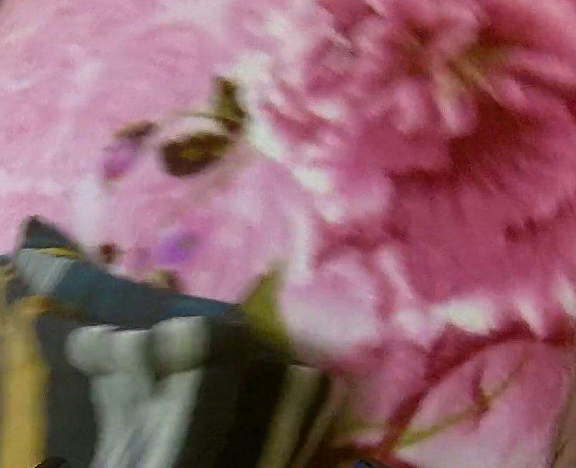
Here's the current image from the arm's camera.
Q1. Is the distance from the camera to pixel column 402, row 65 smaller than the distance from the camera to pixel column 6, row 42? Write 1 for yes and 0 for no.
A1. 1

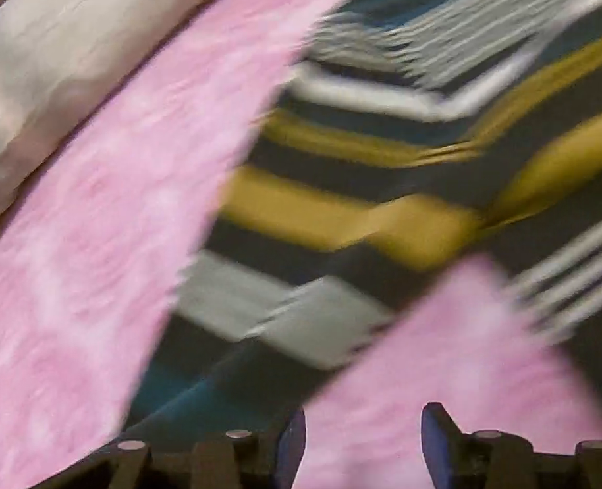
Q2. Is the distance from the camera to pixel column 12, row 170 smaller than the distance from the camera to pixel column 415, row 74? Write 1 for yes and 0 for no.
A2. 0

